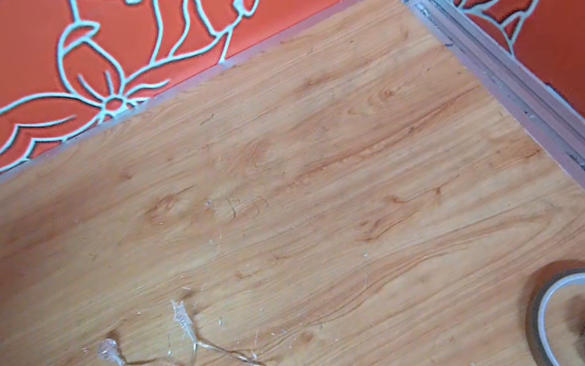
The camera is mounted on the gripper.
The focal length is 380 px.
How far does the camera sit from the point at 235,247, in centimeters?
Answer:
37.7 centimeters
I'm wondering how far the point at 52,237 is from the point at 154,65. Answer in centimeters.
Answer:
24.0 centimeters
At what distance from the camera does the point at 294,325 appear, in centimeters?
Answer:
32.7 centimeters
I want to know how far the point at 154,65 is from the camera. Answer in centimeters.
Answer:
51.7 centimeters
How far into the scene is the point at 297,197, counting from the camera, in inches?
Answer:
15.3 inches
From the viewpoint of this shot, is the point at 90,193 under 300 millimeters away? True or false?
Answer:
false
